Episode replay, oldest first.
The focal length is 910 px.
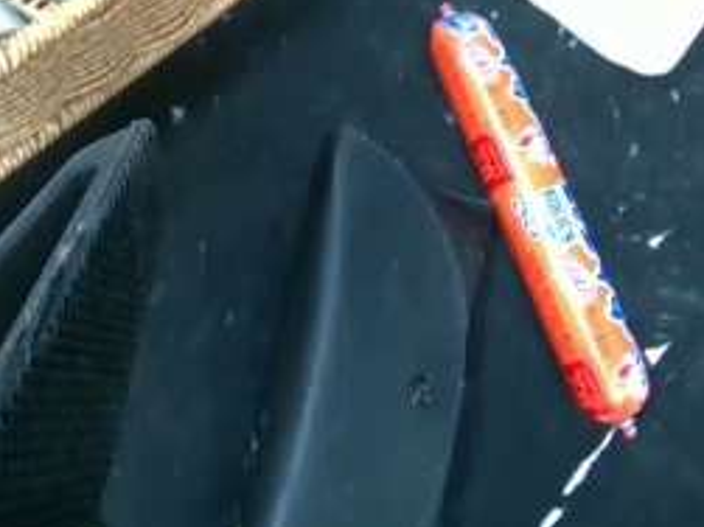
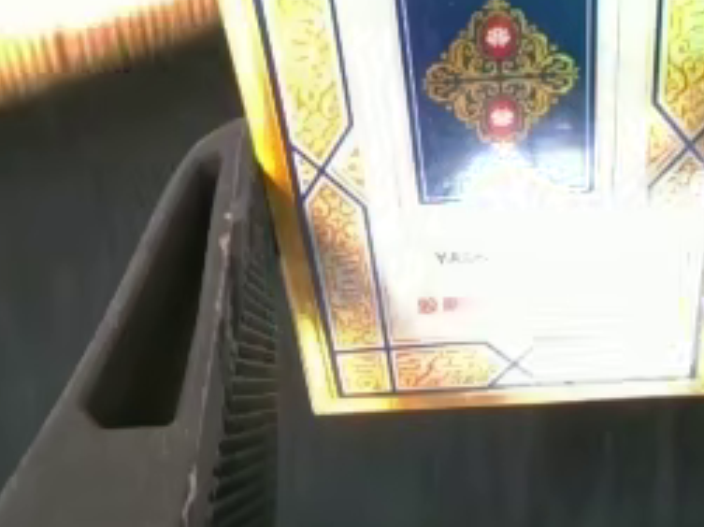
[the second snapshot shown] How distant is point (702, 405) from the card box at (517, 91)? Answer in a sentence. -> Point (702, 405) lies at a distance from the card box at (517, 91) of about 0.212m.
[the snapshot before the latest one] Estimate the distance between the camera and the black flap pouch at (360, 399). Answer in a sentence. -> The distance between the lens and the black flap pouch at (360, 399) is 0.286m.
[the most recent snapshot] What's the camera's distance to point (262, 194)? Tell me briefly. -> Point (262, 194) appears at a camera distance of 0.105m.
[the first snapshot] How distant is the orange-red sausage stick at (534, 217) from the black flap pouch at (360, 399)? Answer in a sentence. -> The straight-line distance between the black flap pouch at (360, 399) and the orange-red sausage stick at (534, 217) is 0.093m.
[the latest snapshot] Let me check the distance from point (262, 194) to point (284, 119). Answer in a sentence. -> The segment joining point (262, 194) and point (284, 119) has a length of 0.010m.
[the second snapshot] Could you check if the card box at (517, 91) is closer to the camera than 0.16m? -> Yes.
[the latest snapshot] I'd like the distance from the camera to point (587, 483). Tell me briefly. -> Point (587, 483) has a depth from the camera of 0.283m.
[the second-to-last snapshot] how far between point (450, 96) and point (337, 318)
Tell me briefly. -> Between point (450, 96) and point (337, 318), the distance is 0.112m.
